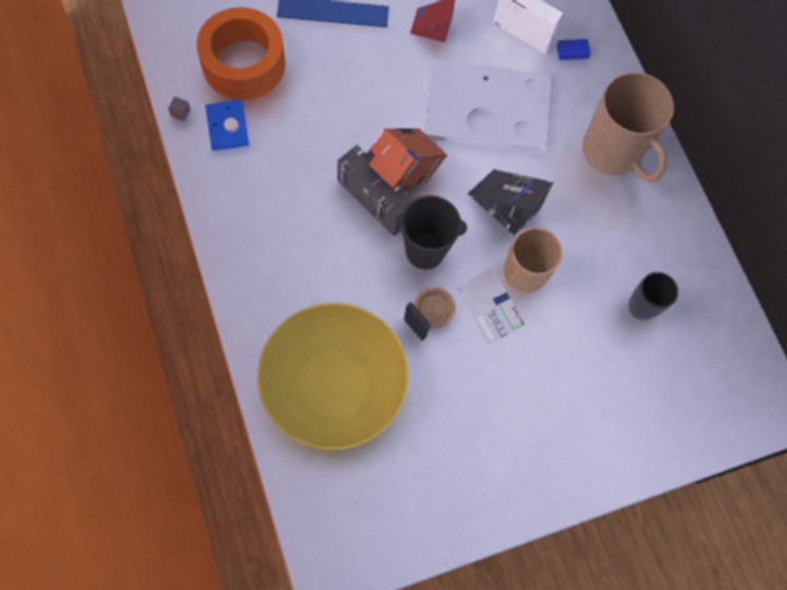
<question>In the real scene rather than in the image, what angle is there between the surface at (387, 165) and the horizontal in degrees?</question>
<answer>41 degrees</answer>
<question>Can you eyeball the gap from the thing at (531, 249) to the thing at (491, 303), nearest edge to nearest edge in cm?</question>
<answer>0.7 centimetres</answer>
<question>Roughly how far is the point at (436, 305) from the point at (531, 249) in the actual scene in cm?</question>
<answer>14.3 centimetres</answer>
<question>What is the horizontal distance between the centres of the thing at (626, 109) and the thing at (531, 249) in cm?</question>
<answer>22.0 centimetres</answer>
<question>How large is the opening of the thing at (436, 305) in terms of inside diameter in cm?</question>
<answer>4.3 centimetres</answer>
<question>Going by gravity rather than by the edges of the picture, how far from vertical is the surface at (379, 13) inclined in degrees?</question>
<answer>90 degrees</answer>
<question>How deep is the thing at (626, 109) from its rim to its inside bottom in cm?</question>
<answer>11.1 centimetres</answer>
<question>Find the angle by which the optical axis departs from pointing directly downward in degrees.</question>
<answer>20 degrees</answer>
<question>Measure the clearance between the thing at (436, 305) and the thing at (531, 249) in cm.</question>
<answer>7.4 centimetres</answer>
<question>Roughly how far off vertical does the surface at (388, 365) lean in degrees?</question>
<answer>43 degrees</answer>
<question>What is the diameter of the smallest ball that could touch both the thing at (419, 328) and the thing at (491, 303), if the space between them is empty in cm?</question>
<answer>6.4 centimetres</answer>
